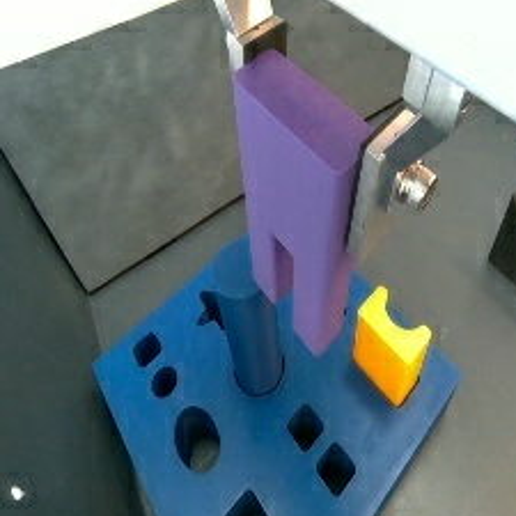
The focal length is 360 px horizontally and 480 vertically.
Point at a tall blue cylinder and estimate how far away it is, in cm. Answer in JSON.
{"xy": [248, 317], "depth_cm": 23.6}
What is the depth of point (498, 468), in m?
0.30
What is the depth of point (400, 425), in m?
0.28
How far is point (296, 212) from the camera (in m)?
0.14
